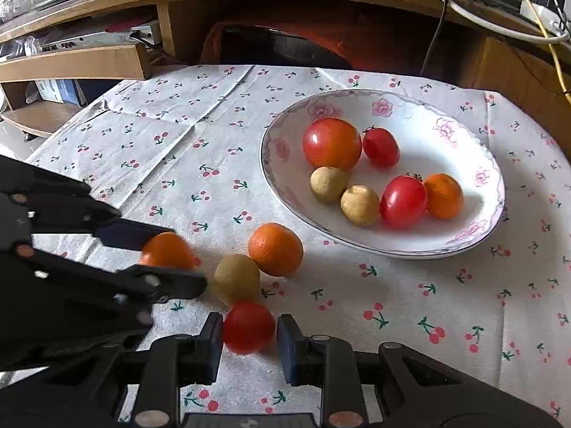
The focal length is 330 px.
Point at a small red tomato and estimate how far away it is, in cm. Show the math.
Location: (248, 326)
Edges: (249, 301), (249, 354)
Apparent size = 354 - 301 = 53 px
True size ≈ 2.5 cm
Distance from the camera = focal length · true size / apparent size = 330 · 2.5 / 53 = 15.6 cm
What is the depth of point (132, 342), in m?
0.13
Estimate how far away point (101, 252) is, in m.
0.23
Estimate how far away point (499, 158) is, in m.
0.24
